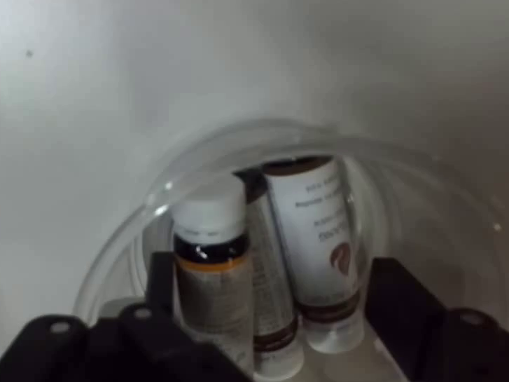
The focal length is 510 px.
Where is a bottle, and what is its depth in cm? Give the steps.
Position in the image: (306, 184)
Edges: (286, 262), (352, 246)
Apparent size = √((352 - 286)² + (262 - 246)²) = 68 px
Real size ≈ 2.2 cm
Depth = focal length · real size / apparent size = 510 · 2.2 / 68 = 16.5 cm
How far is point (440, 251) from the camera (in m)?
0.200
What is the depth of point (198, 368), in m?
0.094
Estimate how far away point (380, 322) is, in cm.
15.9
